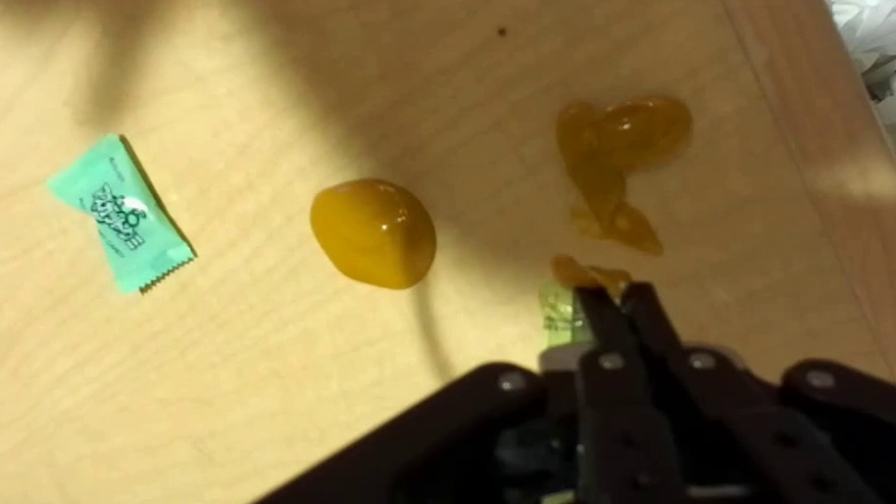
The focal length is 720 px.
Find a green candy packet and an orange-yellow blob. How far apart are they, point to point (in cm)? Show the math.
Green candy packet: pixel (123, 212), depth ≈ 28.2 cm
Orange-yellow blob: pixel (374, 232), depth ≈ 24.9 cm
Offset across the image ≈ 10.4 cm
Depth offset = 28.2 - 24.9 = 3.3 cm
Total distance = sqrt(offset across the image^2 + depth offset^2) = sqrt(10.4^2 + 3.3^2) = 10.9 cm
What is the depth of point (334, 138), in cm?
25.5
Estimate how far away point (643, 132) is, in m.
0.215
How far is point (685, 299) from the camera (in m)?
0.225
